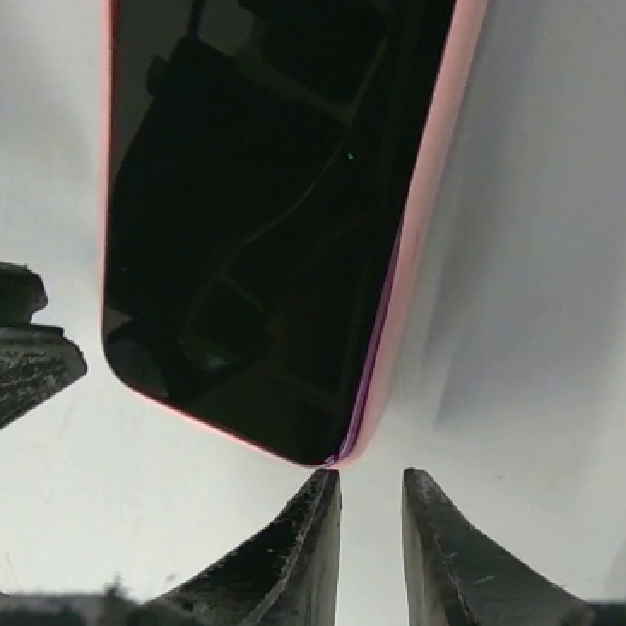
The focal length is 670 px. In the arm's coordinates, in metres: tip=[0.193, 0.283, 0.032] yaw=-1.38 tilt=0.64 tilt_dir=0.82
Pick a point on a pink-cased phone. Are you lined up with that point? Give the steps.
Pink-cased phone: at (289, 440)
Going straight down, the gripper lands at: (398, 455)
Gap right in the picture: about -0.022 m
Gap up in the picture: about 0.005 m
Picture right, in the arm's axes = (cos(yaw), sin(yaw)) = (cos(-1.38), sin(-1.38)) = (0.190, -0.982)
Picture up, in the arm's axes = (-sin(yaw), cos(yaw)) = (0.982, 0.190)
Move = gap right * picture right + gap up * picture up = -0.022 * (0.190, -0.982) + 0.005 * (0.982, 0.190) = (0.001, 0.023) m
Target = tip + move = (0.193, 0.283) + (0.001, 0.023) = (0.194, 0.306) m
Length of the move = sqrt(0.001^2 + 0.023^2) = 0.023 m
Lined up (within 0.02 m)? 0.023 >= 0.02, so no
